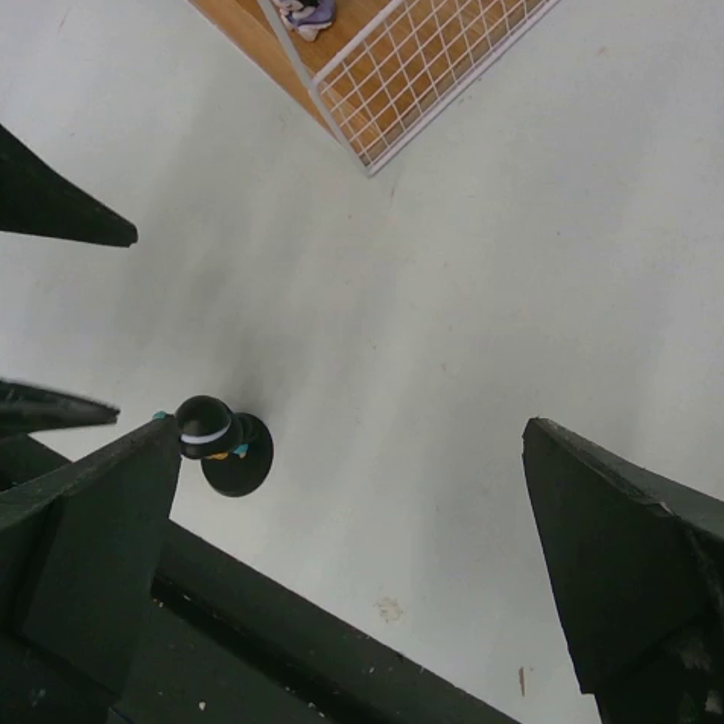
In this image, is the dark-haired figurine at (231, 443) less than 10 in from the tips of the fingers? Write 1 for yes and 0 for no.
1
